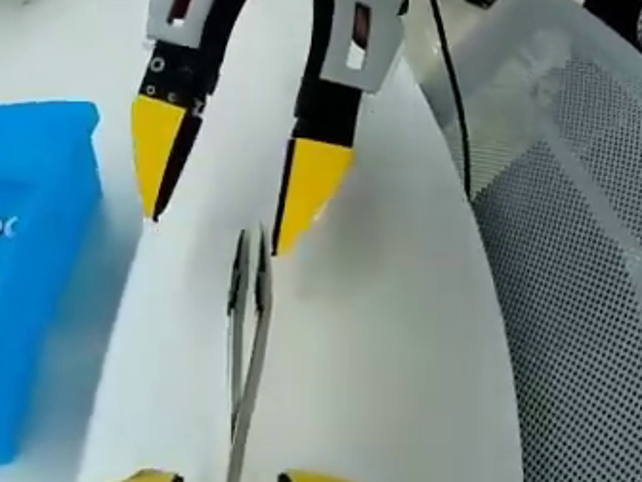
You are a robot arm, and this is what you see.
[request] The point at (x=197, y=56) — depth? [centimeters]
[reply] About 13.0 centimeters.
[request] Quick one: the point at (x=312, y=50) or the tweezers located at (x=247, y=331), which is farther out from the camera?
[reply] The tweezers located at (x=247, y=331).
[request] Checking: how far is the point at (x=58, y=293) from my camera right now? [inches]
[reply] About 5.8 inches.
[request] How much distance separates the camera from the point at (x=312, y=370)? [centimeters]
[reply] About 16.3 centimeters.
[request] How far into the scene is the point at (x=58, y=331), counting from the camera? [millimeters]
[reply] About 143 millimeters.
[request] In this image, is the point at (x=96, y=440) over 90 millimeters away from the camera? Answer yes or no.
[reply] Yes.
